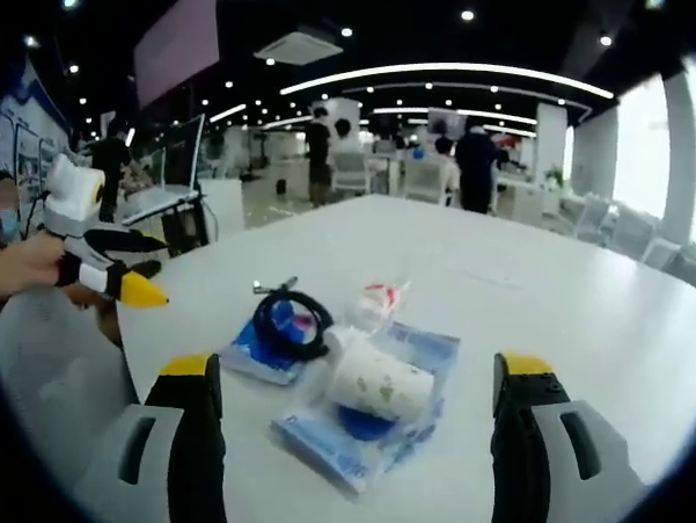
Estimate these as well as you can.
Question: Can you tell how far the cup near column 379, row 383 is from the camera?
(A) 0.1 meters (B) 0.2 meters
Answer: B

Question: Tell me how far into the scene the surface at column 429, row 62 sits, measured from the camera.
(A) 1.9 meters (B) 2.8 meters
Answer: B

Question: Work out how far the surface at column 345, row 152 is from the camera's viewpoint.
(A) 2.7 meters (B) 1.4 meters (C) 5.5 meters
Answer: A

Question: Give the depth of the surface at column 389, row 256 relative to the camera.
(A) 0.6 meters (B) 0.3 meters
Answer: A

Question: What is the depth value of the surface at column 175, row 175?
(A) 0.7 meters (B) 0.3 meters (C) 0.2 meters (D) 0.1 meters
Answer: A

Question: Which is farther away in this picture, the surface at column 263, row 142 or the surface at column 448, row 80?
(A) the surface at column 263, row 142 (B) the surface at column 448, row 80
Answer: A

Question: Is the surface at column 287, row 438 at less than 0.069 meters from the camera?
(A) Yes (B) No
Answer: B

